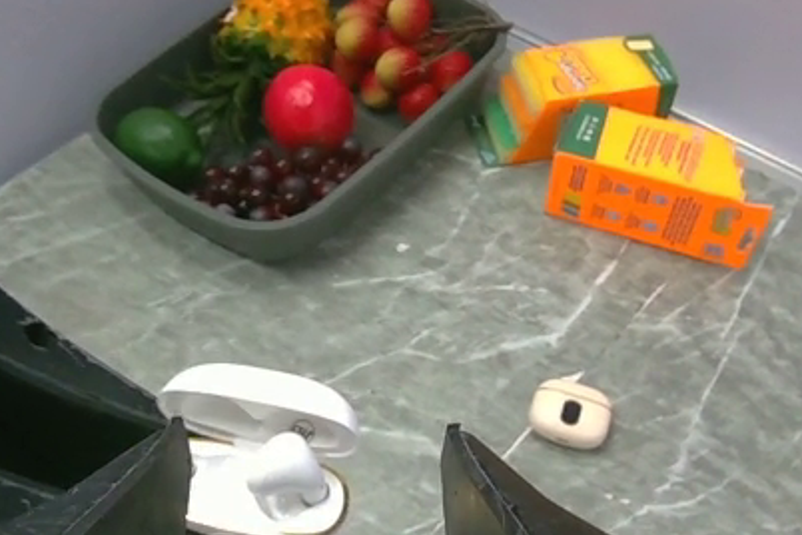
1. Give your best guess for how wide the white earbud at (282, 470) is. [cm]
1.8 centimeters
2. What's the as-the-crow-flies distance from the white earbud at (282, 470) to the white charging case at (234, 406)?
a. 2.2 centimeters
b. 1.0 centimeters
a
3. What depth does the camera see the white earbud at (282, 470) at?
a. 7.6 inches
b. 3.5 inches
a
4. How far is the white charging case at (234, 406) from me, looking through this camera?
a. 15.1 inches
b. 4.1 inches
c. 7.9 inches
c
